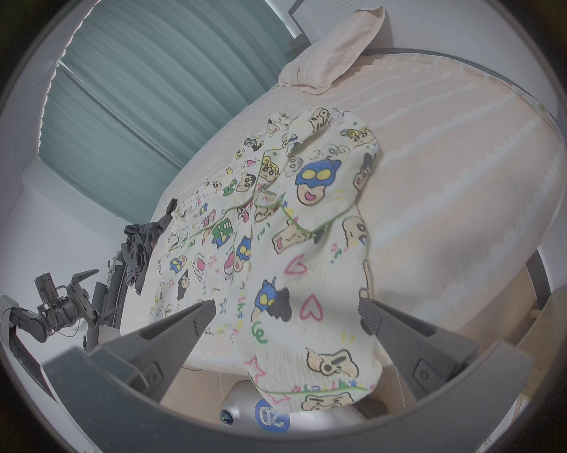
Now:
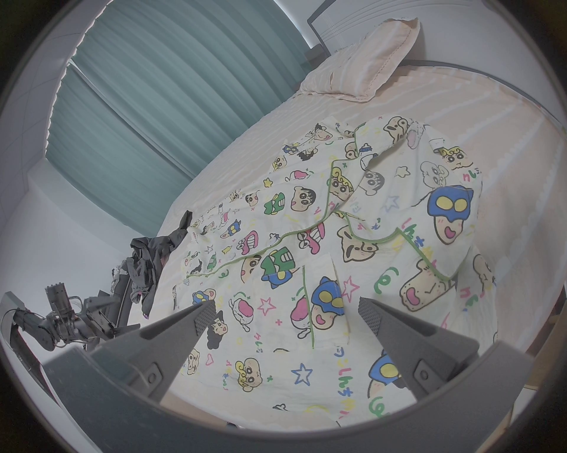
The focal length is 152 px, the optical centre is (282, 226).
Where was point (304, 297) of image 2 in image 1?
[232, 251]
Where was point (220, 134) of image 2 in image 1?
[207, 125]
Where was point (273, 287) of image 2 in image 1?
[217, 247]
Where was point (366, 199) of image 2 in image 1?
[285, 179]
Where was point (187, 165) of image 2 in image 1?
[177, 156]
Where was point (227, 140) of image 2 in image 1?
[214, 131]
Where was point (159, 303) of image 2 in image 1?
[148, 279]
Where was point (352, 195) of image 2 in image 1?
[278, 177]
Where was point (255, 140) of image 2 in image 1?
[233, 131]
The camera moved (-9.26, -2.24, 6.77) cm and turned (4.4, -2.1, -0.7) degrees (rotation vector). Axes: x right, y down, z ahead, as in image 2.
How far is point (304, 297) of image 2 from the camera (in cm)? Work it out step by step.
In image 1: (232, 251)
Lens distortion: small
With the camera's turn undone = (232, 251) rotated by (-4.4, 2.1, 0.7) degrees = (237, 262)
Parallax in x = 237 - 304 = -67 px
Pixels from centre = 237 - 282 = -45 px
Depth = (focal length * move right - pixels from centre * move ahead) / parallax = (152 * (-9.26) - (-45) * 6.77) / (-67) = (-1407.52 - (-304.65)) / (-67) = -1102.87 / (-67) = 16.5 cm
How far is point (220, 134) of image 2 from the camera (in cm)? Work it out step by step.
In image 1: (207, 125)
Lens distortion: too large to triangulate
Depth: about 130.9 cm
